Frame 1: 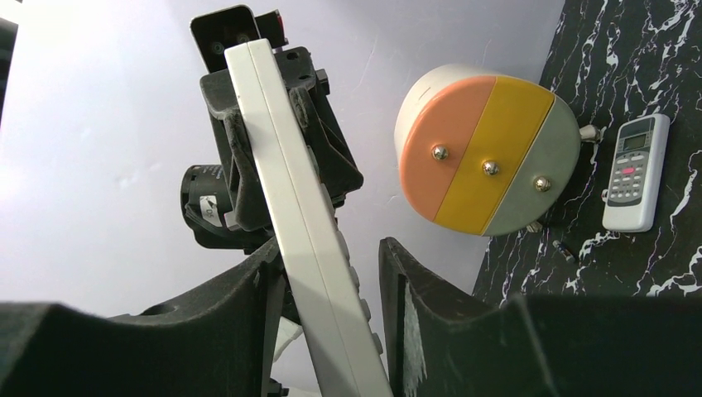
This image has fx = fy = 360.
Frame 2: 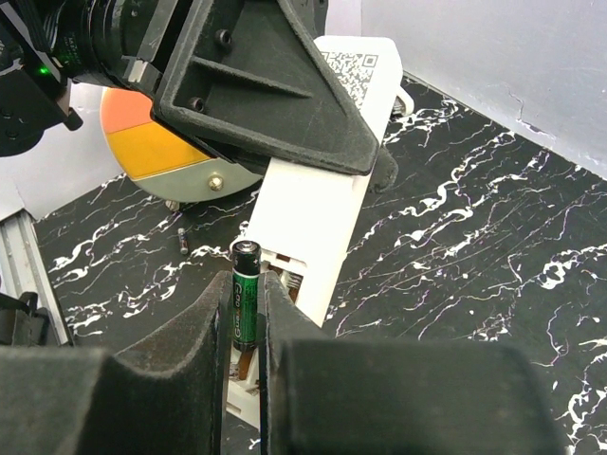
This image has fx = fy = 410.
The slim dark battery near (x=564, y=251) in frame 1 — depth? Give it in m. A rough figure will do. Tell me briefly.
Approximately 0.48 metres.

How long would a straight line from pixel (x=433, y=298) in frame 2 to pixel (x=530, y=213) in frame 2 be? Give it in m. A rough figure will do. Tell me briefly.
Around 0.19 metres, point to point.

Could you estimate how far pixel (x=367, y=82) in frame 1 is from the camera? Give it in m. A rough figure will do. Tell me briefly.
0.68 metres from the camera.

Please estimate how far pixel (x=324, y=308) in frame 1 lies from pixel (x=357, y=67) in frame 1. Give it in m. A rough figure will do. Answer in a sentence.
My estimate is 0.63 metres.

